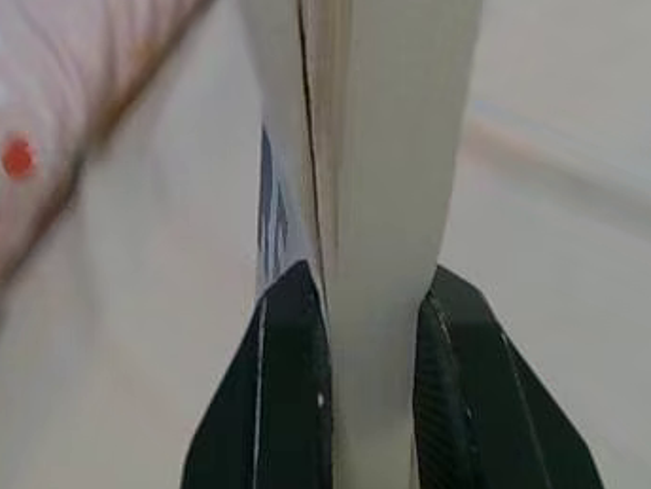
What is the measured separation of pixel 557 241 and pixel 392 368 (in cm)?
23.8

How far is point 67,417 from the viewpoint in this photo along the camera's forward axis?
35.5 centimetres

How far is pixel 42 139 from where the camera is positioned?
1.448ft

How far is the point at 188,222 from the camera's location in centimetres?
41.2

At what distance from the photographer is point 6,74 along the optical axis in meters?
0.441

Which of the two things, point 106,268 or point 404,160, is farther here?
point 106,268

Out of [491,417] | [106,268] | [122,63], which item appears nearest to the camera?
[491,417]

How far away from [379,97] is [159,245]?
34.8 cm

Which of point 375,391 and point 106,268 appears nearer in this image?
point 375,391

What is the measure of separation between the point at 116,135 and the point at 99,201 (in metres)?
0.064

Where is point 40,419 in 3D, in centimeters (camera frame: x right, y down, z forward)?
(-13.3, 8.1, 36.2)

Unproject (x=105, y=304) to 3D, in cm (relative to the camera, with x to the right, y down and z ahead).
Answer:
(-11.4, 3.0, 39.7)

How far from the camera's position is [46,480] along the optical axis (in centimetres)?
33.5

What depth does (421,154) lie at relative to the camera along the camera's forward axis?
77mm

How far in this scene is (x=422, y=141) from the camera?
76 millimetres

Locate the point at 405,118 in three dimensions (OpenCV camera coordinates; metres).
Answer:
(0.008, -0.012, 0.075)

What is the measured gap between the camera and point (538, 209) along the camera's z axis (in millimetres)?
325

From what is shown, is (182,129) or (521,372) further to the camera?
(182,129)

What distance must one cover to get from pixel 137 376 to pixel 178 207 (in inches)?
4.24

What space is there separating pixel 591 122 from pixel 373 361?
0.960 feet

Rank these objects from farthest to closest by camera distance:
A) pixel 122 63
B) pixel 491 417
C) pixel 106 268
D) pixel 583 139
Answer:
pixel 122 63
pixel 106 268
pixel 583 139
pixel 491 417

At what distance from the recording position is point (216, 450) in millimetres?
73

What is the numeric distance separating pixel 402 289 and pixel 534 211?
0.255m
